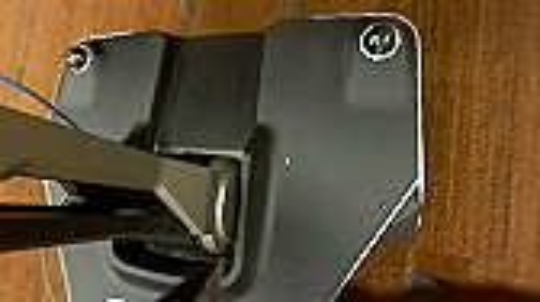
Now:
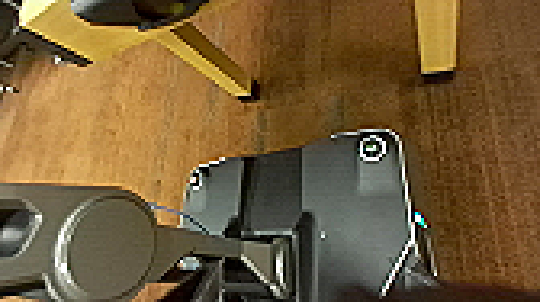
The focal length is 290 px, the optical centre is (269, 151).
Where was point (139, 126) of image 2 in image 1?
out of view
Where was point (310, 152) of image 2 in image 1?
[277, 38]
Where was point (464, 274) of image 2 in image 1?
hidden
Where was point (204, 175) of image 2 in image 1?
[94, 53]
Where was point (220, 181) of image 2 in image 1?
[121, 67]
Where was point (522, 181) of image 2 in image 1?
[498, 123]
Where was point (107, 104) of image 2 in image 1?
out of view
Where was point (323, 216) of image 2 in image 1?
[288, 135]
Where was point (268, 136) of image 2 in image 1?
[200, 24]
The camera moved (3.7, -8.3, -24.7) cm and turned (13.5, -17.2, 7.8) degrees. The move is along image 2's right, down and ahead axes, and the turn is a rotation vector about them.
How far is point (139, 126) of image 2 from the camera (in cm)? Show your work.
Match in image 1: out of view, so can't triangulate
Depth by eye ≈ 172.6 cm
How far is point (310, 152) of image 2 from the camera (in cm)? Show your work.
Match in image 1: (277, 38)
Lens distortion: small
With the camera's turn undone = (277, 38) rotated by (-13.5, 17.2, -7.8) degrees = (353, 102)
Parallax in y = 102 - 152 = -50 px
Pixels from centre = 102 - 151 = -49 px
Depth = (focal length × move down - pixels from centre × move ahead) / parallax = (290 × (-8.3) - (-49) × (-24.7)) / (-50) = (-2407 - 1210.3) / (-50) = -3617.3 / (-50) = 72.3 cm
